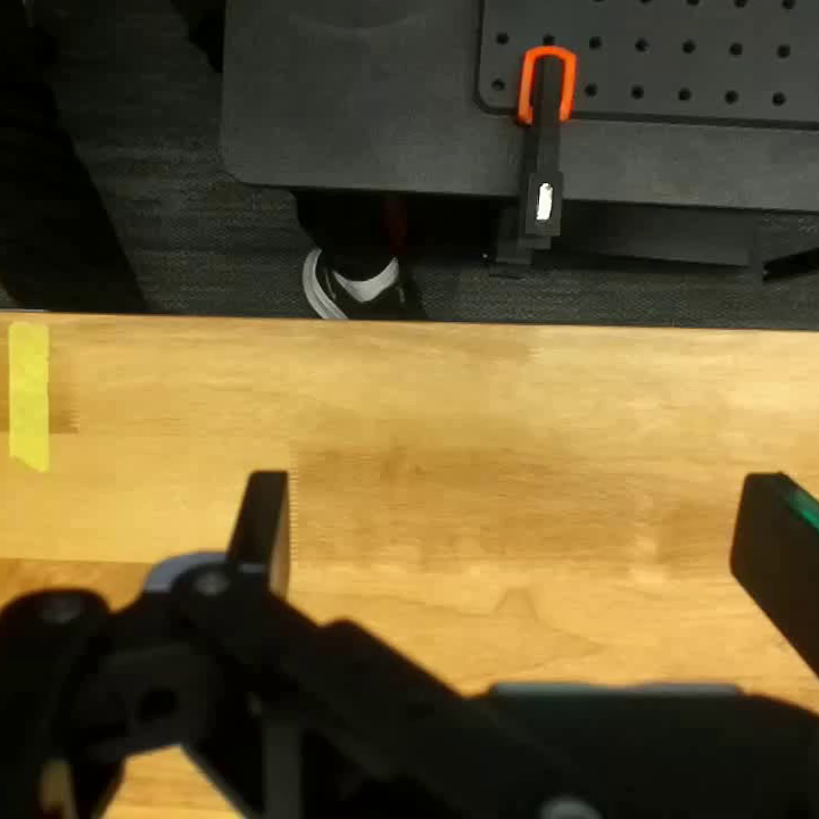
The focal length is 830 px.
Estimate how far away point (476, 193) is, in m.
0.49
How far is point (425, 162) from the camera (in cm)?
49.4
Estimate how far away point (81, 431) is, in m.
0.51
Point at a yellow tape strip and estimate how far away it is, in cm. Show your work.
Position in the image: (29, 395)
Opposite edges: (29, 322), (29, 468)
Size in pixels = 468 − 322 = 146 px
Real size ≈ 8.9 cm
Distance from the camera = focal length × real size / size in pixels = 830 × 8.9 / 146 = 50.6 cm
